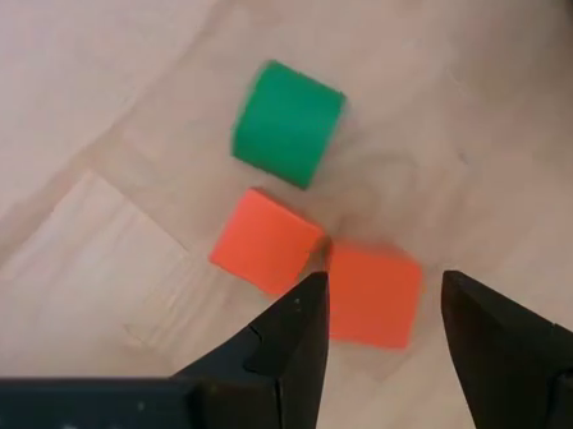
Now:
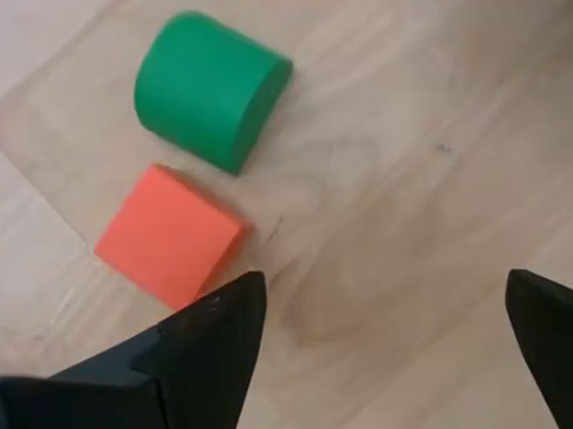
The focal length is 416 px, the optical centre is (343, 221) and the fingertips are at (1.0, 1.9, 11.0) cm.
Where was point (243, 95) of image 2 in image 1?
[318, 126]
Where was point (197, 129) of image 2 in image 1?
[284, 158]
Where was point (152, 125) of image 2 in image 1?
[244, 155]
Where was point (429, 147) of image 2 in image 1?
[451, 158]
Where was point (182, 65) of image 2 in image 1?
[273, 109]
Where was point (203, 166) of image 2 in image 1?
[277, 182]
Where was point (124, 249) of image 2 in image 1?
[233, 254]
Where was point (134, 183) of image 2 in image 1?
[237, 203]
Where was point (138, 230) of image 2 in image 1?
[244, 240]
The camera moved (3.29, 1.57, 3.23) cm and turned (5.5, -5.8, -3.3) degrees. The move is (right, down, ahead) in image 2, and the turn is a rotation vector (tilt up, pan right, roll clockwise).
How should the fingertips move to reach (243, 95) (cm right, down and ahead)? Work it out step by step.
Match in image 1: (318, 126)
Lens distortion: small
With the camera's turn undone = (318, 126) rotated by (-5.5, 5.8, 3.3) degrees = (365, 167)
Disparity in x = 365 - 243 = 122 px
Pixels from centre = 365 - 343 = 22 px
Depth = (focal length * move right - pixels from centre * move ahead) / disparity = (416 * 3.29 - 22 * 3.23) / 122 = (1368.64 - 71.06) / 122 = 1297.58 / 122 = 10.6 cm
Right of the camera = (x - centre x) * depth / focal length = (243 - 343) * 10.6 / 416 = -2.5 cm
Down from the camera = (y - centre y) * depth / focal length = (95 - 221) * 10.6 / 416 = -3.2 cm
Offset = (right, down, depth) - fingertips = (-2.5, -3.2, 10.6) - (1.0, 1.9, 11.0) = (-3.5, -5.1, -0.4) cm
Would the fingertips close on that exact spot? no
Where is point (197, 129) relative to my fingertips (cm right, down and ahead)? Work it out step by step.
Match in image 1: (284, 158)
Lens distortion: small
With the camera's turn undone = (284, 158) rotated by (-5.5, 5.8, 3.3) degrees = (329, 197)
Disparity in x = 329 - 197 = 132 px
Pixels from centre = 329 - 343 = -14 px
Depth = (focal length * move right - pixels from centre * move ahead) / disparity = (416 * 3.29 - (-14) * 3.23) / 132 = (1368.64 - (-45.22)) / 132 = 1413.86 / 132 = 10.7 cm
Right of the camera = (x - centre x) * depth / focal length = (197 - 343) * 10.7 / 416 = -3.8 cm
Down from the camera = (y - centre y) * depth / focal length = (129 - 221) * 10.7 / 416 = -2.4 cm
Offset = (right, down, depth) - fingertips = (-3.8, -2.4, 10.7) - (1.0, 1.9, 11.0) = (-4.8, -4.3, -0.3) cm
Would the fingertips close on that exact spot? no
